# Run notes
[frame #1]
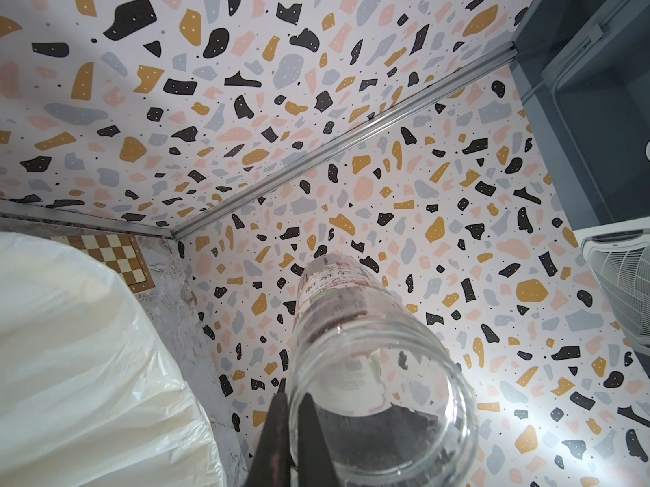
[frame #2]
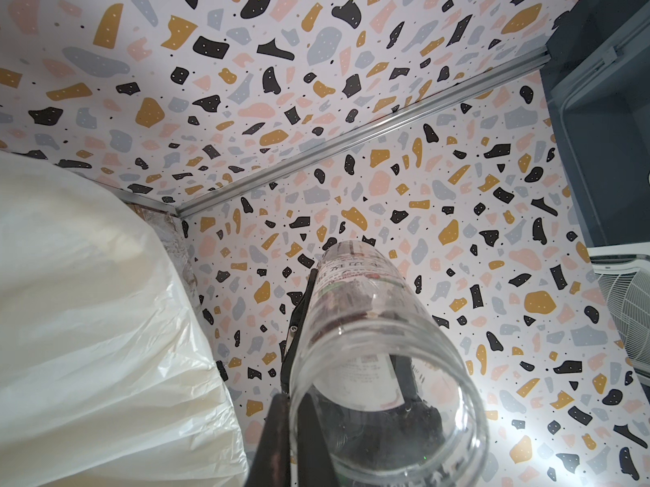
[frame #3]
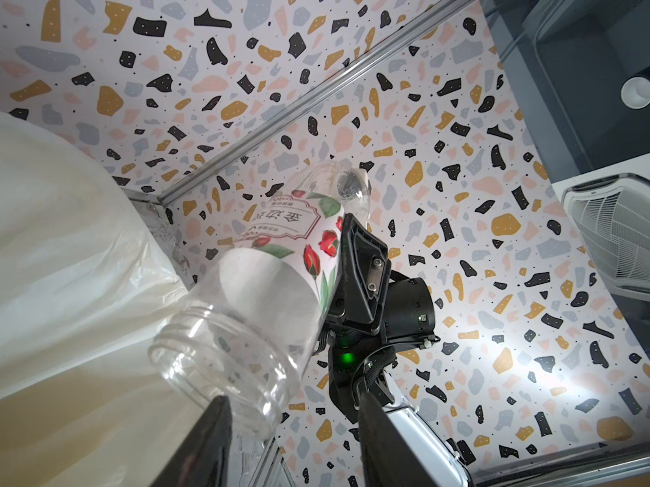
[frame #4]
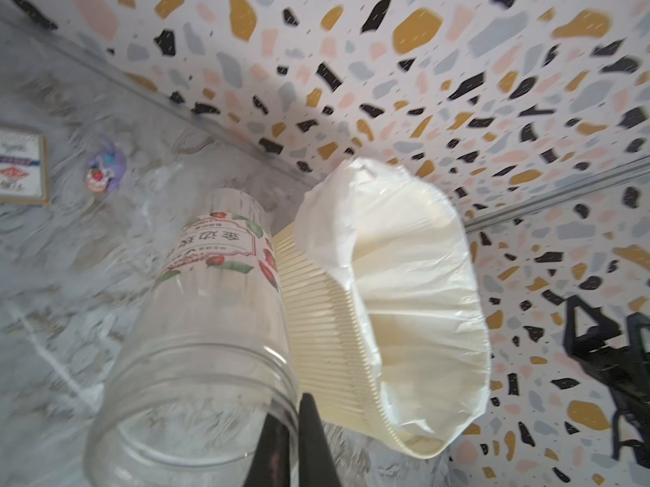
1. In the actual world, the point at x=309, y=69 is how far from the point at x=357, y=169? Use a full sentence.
Going straight from the point at x=309, y=69 to the point at x=357, y=169 covers 28.4cm.
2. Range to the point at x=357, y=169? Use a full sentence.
The point at x=357, y=169 has a depth from the camera of 24.7cm.
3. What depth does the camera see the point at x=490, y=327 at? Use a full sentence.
Seen from the camera, the point at x=490, y=327 lies at a depth of 82.2cm.
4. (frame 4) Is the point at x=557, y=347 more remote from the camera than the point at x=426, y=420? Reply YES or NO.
YES
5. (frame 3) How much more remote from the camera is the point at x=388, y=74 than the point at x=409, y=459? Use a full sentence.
The extra depth of the point at x=388, y=74 over the point at x=409, y=459 is 65.2cm.
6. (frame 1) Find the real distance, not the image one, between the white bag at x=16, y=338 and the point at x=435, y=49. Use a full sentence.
The distance of the white bag at x=16, y=338 from the point at x=435, y=49 is about 70.2cm.
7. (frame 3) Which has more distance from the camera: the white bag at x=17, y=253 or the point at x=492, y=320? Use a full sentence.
Measured from the camera, the farther of the point at x=492, y=320 and the white bag at x=17, y=253 is the point at x=492, y=320.
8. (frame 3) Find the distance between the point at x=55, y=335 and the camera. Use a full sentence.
The point at x=55, y=335 sits 19.1cm from the camera.
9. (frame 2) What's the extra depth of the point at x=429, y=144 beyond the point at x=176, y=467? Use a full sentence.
The depth of the point at x=429, y=144 exceeds that of the point at x=176, y=467 by 53.0cm.
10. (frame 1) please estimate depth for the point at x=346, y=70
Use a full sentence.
Looking through the camera, the point at x=346, y=70 is about 49.8cm away.
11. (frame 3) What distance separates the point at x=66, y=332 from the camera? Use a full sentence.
The distance from the camera to the point at x=66, y=332 comes out to 19.3cm.
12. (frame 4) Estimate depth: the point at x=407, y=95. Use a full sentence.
The point at x=407, y=95 sits 51.5cm from the camera.
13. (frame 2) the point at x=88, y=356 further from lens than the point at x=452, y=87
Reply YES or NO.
NO
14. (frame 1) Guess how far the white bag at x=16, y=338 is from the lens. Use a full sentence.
The camera sees the white bag at x=16, y=338 at a depth of 15.1cm.
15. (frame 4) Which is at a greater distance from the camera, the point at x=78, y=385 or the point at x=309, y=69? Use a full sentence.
Of the point at x=78, y=385 and the point at x=309, y=69, the more remote from the camera is the point at x=309, y=69.
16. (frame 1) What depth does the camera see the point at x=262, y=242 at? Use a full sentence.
The scene depth at the point at x=262, y=242 is 73.9cm.
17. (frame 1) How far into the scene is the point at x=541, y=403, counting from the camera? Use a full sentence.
The z-distance from the camera to the point at x=541, y=403 is 66.8cm.
